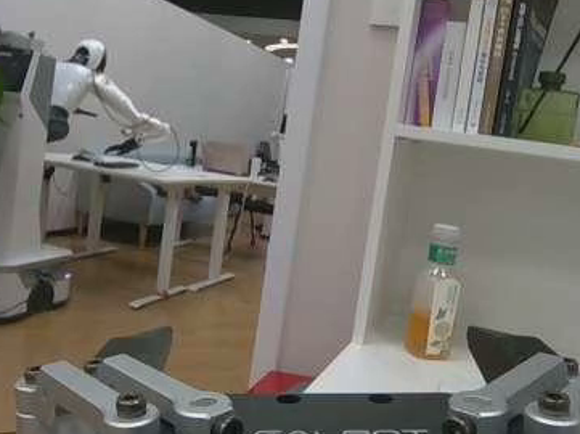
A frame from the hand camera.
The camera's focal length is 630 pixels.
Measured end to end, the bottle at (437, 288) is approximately 20 cm.
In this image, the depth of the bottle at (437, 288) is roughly 93 cm.
